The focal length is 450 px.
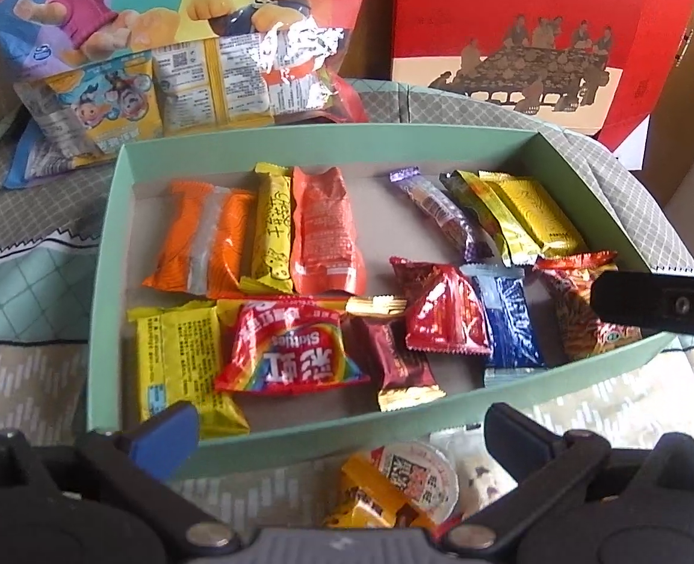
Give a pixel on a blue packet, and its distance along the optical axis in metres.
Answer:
[509,319], 0.289 metres

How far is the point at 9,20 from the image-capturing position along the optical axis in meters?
0.245

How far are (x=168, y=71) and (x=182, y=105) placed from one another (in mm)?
35

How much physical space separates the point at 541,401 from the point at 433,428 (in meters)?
0.088

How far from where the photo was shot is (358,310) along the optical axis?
0.271 metres

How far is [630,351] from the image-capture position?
0.247 meters

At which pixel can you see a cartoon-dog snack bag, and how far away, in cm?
[190,20], 31.4 cm

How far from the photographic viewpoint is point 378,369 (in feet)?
0.817

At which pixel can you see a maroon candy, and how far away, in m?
[401, 363], 0.256 m

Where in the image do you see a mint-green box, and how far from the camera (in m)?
(335, 158), 0.366 m

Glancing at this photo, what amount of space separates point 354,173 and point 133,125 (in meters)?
0.204

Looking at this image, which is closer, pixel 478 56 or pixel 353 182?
pixel 353 182

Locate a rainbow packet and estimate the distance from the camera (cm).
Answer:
(289, 356), 23.9 cm

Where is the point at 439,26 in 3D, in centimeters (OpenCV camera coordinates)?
(10.2, -28.3, 43.0)

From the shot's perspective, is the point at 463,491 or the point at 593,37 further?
the point at 593,37

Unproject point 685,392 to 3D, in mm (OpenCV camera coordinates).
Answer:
(283, 89, 286)

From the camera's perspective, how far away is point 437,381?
10.60 inches

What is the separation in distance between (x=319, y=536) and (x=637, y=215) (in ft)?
1.660

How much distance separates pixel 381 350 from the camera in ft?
0.840

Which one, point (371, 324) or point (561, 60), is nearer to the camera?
point (371, 324)

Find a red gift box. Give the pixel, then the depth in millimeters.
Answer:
(533, 1), 412 millimeters

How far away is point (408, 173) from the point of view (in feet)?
1.271

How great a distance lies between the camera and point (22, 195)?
0.341 meters
